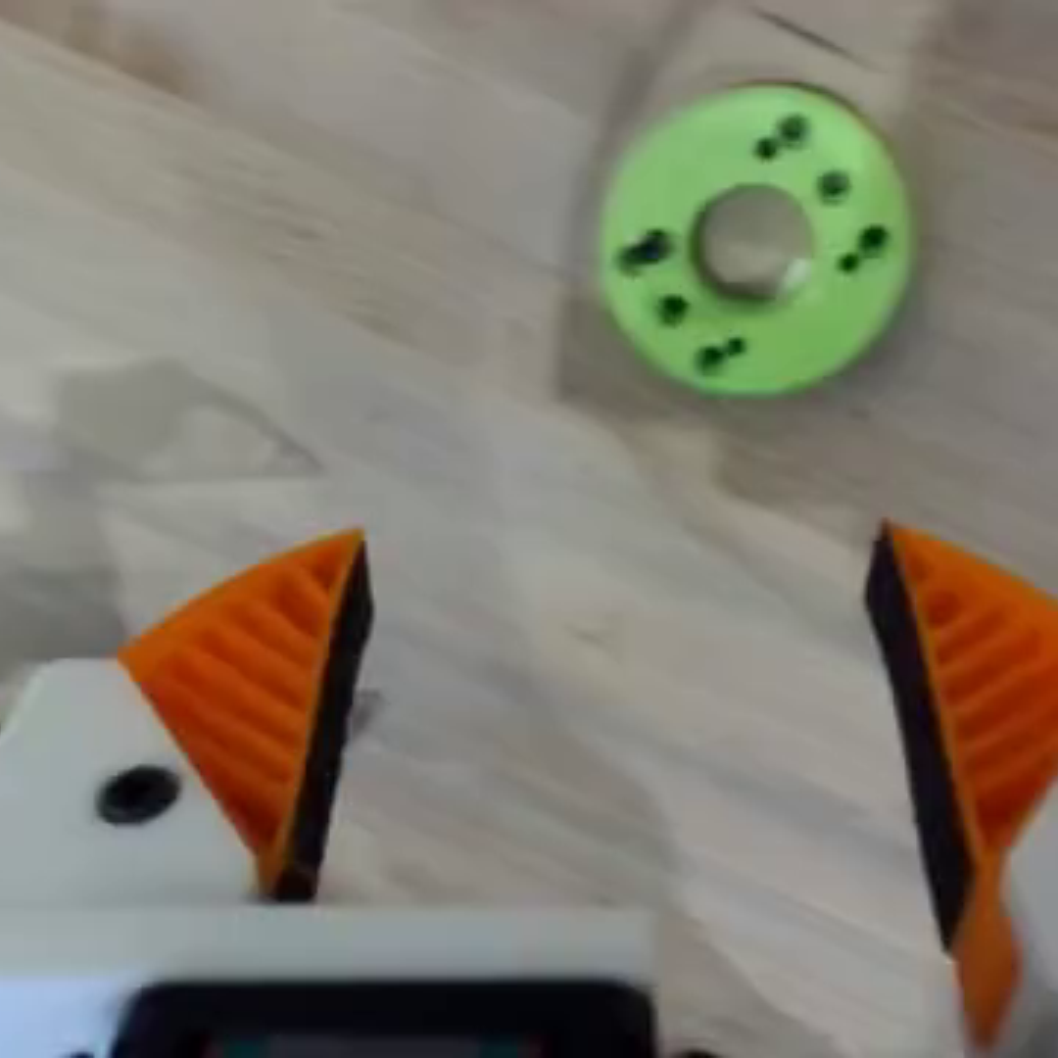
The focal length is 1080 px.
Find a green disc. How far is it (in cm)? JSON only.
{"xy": [774, 136], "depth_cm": 29.8}
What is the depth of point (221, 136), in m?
0.350
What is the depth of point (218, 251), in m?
0.364
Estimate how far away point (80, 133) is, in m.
0.359
